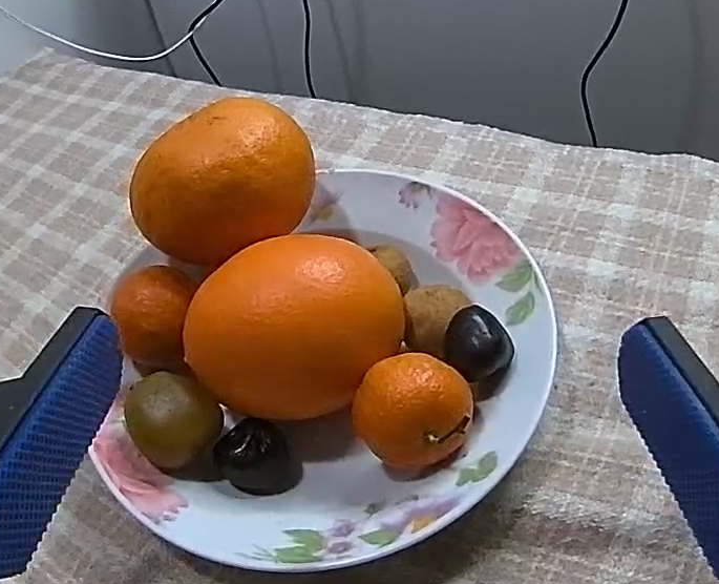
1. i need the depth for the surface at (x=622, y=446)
21.7 centimeters
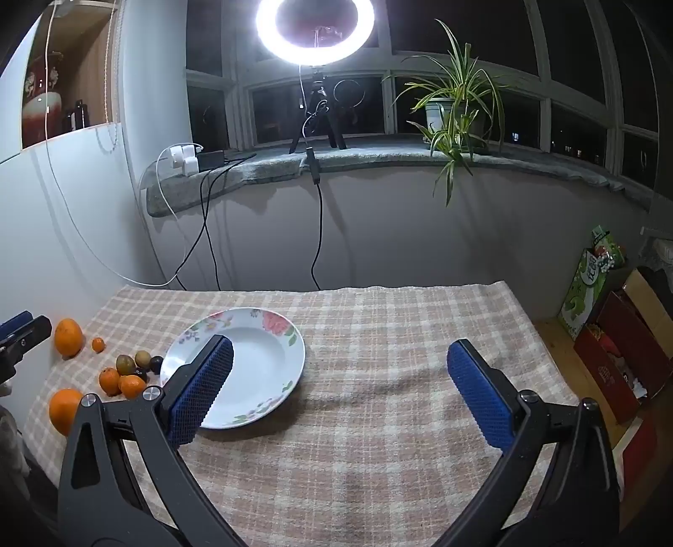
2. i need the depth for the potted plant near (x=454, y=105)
33.6 centimeters
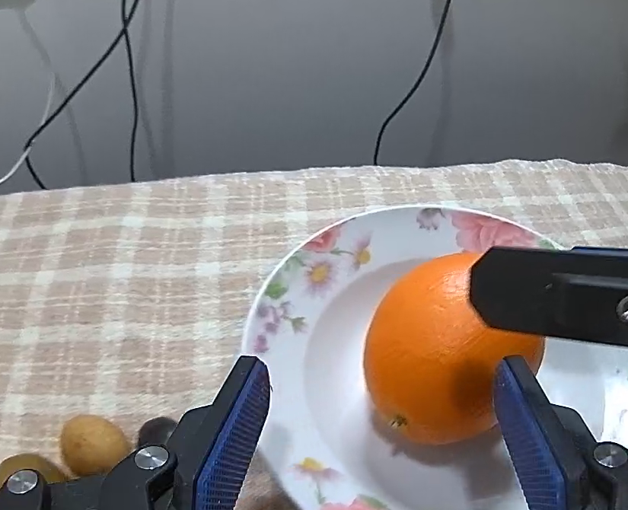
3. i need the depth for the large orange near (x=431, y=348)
14.1 centimeters
